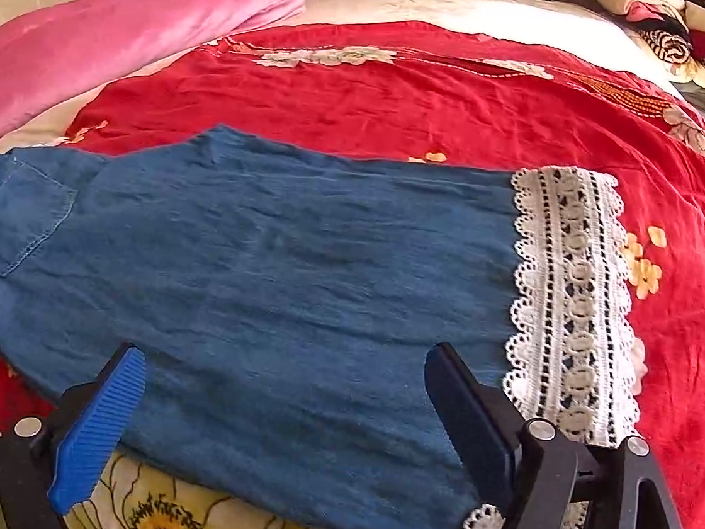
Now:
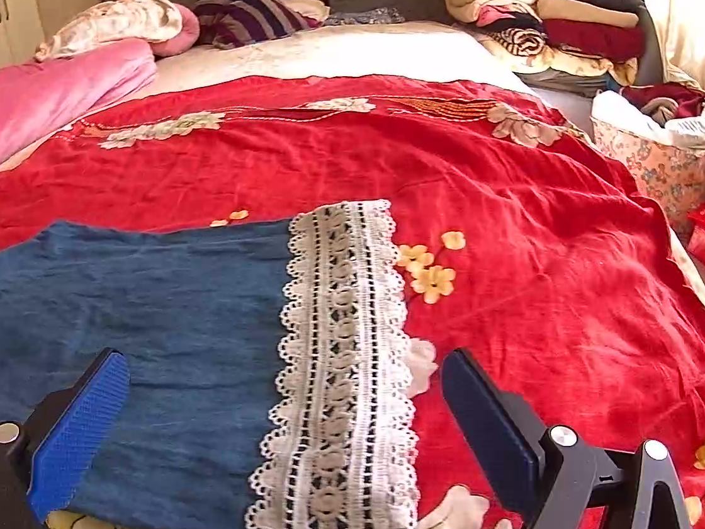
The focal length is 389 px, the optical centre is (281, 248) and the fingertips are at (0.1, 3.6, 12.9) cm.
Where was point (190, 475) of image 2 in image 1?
[395, 461]
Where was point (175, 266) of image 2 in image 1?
[378, 196]
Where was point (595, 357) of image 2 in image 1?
out of view
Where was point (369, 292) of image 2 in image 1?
[604, 271]
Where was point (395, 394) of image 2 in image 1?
[625, 392]
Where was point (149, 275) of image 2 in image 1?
[346, 200]
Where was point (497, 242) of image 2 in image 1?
[689, 249]
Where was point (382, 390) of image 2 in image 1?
[616, 385]
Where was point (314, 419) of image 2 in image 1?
[550, 407]
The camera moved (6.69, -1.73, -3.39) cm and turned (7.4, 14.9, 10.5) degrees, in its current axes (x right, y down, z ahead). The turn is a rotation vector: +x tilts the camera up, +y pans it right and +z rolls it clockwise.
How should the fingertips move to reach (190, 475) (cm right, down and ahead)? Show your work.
In image 1: (395, 461)
Lens distortion: too large to triangulate
Depth ≈ 15.1 cm
Right of the camera ≈ -4.1 cm
Down from the camera ≈ 10.3 cm
Offset = (right, down, depth) − fingertips = (-4.1, 10.3, 15.1) − (0.1, 3.6, 12.9) = (-4.2, 6.7, 2.2) cm
If I closed now, would that point be between the fingertips? no
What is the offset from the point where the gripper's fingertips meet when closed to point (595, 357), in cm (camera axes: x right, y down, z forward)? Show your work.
In image 1: out of view, so can't triangulate
Depth ≈ 16.3 cm
Right of the camera ≈ 18.1 cm
Down from the camera ≈ 6.3 cm
Offset = (right, down, depth) − fingertips = (18.1, 6.3, 16.3) − (0.1, 3.6, 12.9) = (18.0, 2.7, 3.4) cm
If I closed now, would that point be between the fingertips? no
